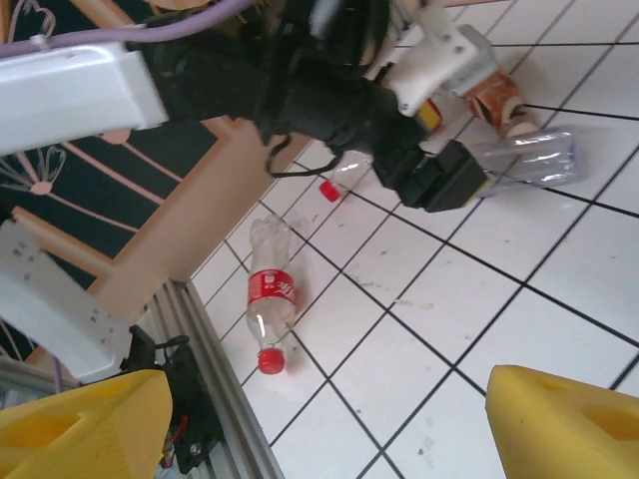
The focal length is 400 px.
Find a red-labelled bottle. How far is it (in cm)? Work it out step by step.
Position in the image: (272, 286)
Edges: (249, 294), (295, 294)
Apparent span = 295 - 249 = 46 px
True span ≈ 5.8 cm
Depth = focal length * true span / apparent span = 400 * 5.8 / 46 = 50.4 cm
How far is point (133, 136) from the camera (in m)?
0.681
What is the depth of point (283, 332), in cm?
49.4
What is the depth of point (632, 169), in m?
0.357
